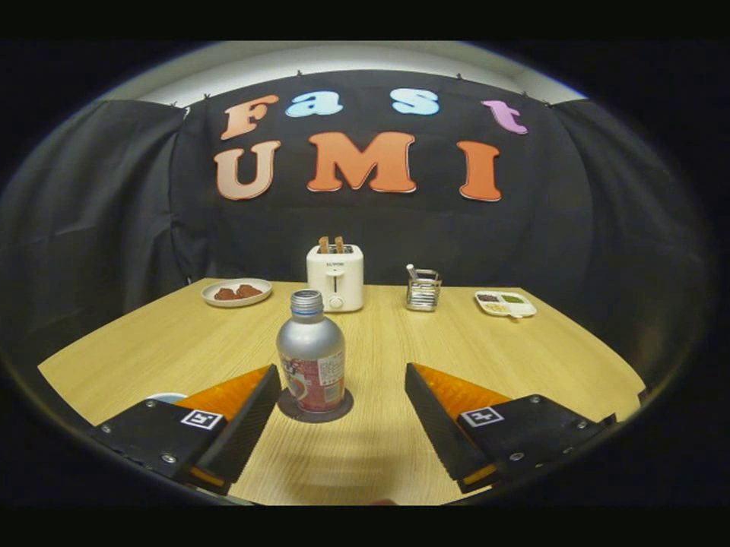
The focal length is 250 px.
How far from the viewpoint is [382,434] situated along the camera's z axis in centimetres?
21.4

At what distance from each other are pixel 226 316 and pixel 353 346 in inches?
12.22

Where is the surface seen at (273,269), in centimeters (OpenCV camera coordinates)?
(-32.5, -1.8, 83.2)

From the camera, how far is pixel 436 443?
80 mm

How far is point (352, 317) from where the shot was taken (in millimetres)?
534

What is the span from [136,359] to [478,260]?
961 millimetres

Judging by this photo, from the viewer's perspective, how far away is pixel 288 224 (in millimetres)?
786

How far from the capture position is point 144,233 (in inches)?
26.74

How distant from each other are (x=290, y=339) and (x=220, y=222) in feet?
2.734

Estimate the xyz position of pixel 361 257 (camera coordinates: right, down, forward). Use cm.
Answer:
(-0.7, -4.2, 54.6)

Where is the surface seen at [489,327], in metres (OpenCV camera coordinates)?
(0.273, 0.131, 0.469)

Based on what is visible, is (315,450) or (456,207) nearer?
(315,450)

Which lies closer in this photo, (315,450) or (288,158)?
(315,450)

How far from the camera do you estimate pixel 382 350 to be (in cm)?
40.3

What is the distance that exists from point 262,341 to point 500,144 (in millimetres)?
979

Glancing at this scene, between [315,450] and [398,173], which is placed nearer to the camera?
[315,450]

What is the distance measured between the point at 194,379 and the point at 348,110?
93.6 cm

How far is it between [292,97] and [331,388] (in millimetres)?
1017

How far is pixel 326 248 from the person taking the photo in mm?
586

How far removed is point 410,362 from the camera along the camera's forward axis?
36.7cm

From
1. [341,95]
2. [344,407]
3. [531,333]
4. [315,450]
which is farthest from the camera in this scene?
[341,95]

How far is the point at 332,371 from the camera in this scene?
0.217 metres

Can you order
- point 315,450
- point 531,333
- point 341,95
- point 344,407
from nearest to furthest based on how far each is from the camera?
point 315,450, point 344,407, point 531,333, point 341,95
